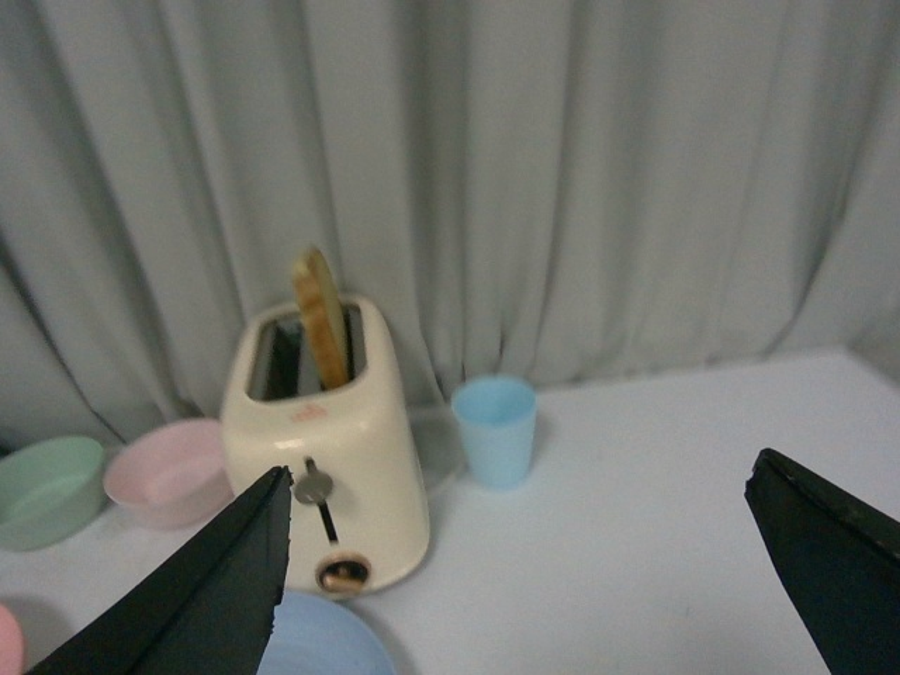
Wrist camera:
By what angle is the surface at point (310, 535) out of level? 86°
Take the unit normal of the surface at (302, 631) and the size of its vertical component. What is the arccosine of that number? 43°
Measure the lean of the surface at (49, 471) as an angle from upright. 29°
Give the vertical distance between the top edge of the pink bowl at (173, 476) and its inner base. 0.04 meters
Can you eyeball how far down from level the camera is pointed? 30°
